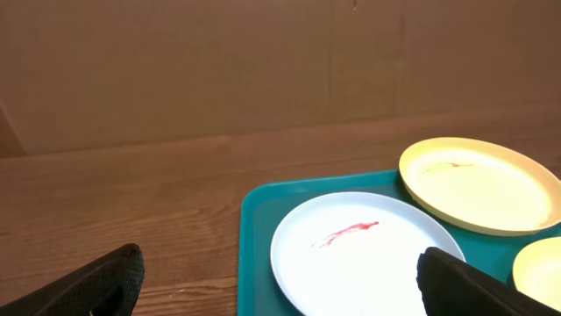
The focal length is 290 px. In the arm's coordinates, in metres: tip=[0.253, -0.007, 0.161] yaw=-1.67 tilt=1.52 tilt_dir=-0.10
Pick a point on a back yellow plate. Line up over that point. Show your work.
Back yellow plate: pixel (478, 183)
Going straight down, the gripper lands: below the image
Offset right in the image ≈ 0.258 m
Offset up in the image ≈ 0.254 m
Image right, in the arm's axes = (cos(yaw), sin(yaw)) = (cos(-1.67), sin(-1.67)) = (-0.099, -0.995)
Image up, in the arm's axes = (-sin(yaw), cos(yaw)) = (0.995, -0.099)
Move = offset right · image right + offset up · image up = 0.258 · (-0.099, -0.995) + 0.254 · (0.995, -0.099) = (0.227, -0.282) m
Target = tip + move = (0.253, -0.007) + (0.227, -0.282) = (0.480, -0.289) m
Distance to move = √(0.227² + (-0.282)²) = 0.362 m
Lined up before moving (within 0.02 m)? 0.362 ≥ 0.02, so no
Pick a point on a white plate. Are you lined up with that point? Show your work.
White plate: pixel (368, 254)
Going straight down, the gripper lands: below the image
Offset right in the image ≈ 0.083 m
Offset up in the image ≈ 0.147 m
Image right, in the arm's axes = (cos(yaw), sin(yaw)) = (cos(-1.67), sin(-1.67)) = (-0.099, -0.995)
Image up, in the arm's axes = (-sin(yaw), cos(yaw)) = (0.995, -0.099)
Move = offset right · image right + offset up · image up = 0.083 · (-0.099, -0.995) + 0.147 · (0.995, -0.099) = (0.138, -0.097) m
Target = tip + move = (0.253, -0.007) + (0.138, -0.097) = (0.391, -0.104) m
Distance to move = √(0.138² + (-0.097)²) = 0.169 m
Lined up (within 0.02 m)? 0.169 ≥ 0.02, so no
